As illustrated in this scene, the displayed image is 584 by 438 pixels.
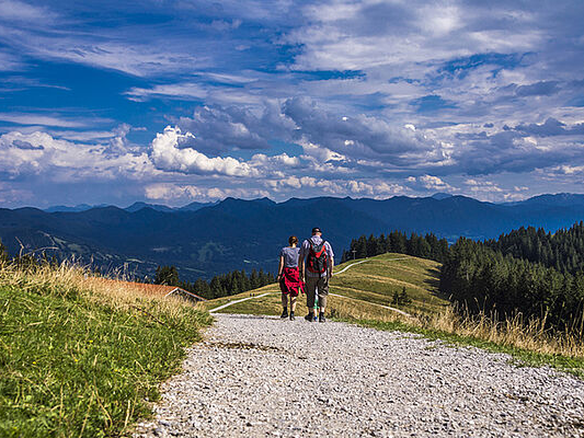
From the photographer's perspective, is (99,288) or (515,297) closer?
(99,288)

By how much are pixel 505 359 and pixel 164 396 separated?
710cm

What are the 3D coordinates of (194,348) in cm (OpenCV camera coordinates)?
(-214, 285, 944)

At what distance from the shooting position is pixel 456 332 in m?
13.0

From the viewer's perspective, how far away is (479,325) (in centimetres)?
1239

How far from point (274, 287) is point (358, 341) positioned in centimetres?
5046

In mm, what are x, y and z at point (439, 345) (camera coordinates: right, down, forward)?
(3744, 3216, 11095)

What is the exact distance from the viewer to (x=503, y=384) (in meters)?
7.30

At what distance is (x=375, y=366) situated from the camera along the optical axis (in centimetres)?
879

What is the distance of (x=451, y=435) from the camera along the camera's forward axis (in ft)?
17.3

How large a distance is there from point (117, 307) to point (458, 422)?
773 centimetres

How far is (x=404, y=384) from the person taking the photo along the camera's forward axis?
7420 mm

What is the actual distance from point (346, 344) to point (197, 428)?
654 centimetres

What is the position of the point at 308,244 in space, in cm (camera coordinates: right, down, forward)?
(57, 92, 1537)

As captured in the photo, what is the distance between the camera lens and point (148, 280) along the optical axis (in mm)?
14730

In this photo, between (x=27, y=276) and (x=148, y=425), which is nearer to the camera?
(x=148, y=425)

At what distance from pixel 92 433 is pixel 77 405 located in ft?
1.39

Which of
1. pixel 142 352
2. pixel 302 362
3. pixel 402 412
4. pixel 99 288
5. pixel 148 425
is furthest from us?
pixel 99 288

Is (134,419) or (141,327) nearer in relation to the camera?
(134,419)

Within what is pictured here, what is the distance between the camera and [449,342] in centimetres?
1143

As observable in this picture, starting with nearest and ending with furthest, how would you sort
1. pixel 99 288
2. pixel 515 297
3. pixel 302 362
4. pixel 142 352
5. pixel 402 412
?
pixel 402 412 → pixel 142 352 → pixel 302 362 → pixel 99 288 → pixel 515 297

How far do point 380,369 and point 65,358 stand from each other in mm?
5599

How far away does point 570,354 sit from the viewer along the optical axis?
995cm
